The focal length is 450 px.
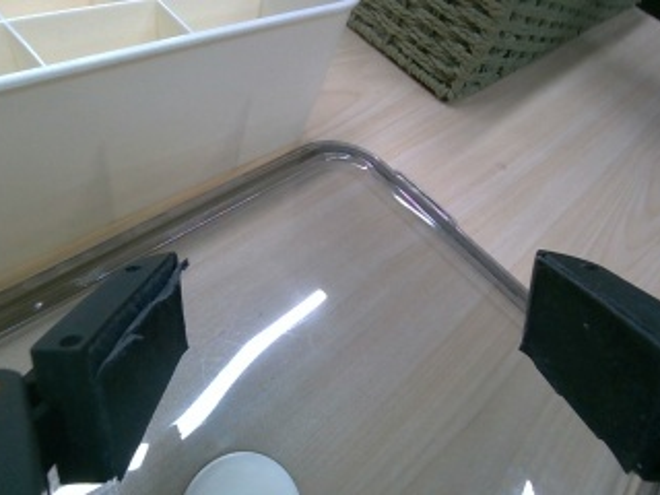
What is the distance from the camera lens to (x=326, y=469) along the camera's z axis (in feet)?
0.473

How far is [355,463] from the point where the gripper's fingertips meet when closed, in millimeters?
72

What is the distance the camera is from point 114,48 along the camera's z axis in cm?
17.7

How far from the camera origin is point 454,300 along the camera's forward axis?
0.198m

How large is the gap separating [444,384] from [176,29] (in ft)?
0.579

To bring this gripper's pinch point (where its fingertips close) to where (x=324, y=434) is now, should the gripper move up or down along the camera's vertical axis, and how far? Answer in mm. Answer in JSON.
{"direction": "down", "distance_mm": 55}

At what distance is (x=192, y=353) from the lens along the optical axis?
0.499ft

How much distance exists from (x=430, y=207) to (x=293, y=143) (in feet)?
0.245

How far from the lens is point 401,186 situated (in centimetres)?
22.7

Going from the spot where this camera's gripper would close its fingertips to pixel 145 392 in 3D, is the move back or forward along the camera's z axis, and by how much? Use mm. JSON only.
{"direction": "back", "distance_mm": 36}

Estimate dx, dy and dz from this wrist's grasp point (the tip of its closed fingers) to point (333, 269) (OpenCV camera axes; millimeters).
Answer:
(-4, 2, 75)

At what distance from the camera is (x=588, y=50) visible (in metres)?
0.393

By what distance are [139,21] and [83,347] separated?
0.537 ft

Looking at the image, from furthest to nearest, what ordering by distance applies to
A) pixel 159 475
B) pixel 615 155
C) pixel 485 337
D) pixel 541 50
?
pixel 541 50, pixel 615 155, pixel 485 337, pixel 159 475

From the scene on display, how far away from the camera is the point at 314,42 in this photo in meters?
0.168

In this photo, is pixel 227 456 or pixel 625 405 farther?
pixel 227 456

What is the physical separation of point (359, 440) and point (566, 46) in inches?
14.96

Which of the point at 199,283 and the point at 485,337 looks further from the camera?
the point at 485,337

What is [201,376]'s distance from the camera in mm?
149

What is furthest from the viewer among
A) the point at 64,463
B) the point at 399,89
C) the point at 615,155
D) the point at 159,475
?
the point at 615,155

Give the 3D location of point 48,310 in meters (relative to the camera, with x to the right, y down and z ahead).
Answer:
(-0.094, 0.021, 0.145)

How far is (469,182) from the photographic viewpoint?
24.7cm

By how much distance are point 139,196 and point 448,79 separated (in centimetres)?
19.8

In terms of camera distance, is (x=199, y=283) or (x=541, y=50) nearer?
(x=199, y=283)

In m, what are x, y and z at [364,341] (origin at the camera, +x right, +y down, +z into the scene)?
(0.013, 0.036, 0.174)

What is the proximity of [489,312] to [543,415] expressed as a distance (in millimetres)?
45

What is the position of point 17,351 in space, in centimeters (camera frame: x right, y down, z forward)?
(-9.8, 3.3, 13.6)
